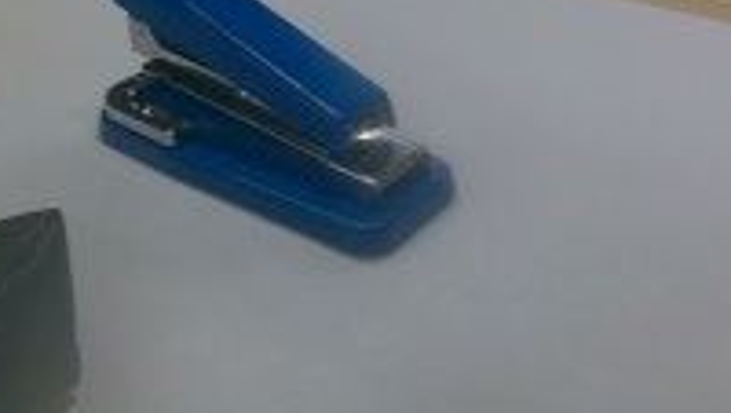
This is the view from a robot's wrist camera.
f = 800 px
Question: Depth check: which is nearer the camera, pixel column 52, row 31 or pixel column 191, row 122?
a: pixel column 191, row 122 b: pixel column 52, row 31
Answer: a

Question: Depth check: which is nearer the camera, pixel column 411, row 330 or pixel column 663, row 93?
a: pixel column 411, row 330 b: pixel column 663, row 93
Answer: a

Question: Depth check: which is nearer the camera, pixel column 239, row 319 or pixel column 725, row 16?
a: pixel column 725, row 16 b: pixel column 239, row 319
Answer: b

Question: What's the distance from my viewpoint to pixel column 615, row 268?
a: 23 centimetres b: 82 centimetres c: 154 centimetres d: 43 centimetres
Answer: a

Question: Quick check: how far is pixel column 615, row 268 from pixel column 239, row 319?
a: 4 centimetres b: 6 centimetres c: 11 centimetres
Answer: c

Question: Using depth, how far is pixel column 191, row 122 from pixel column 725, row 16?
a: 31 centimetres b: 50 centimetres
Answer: a

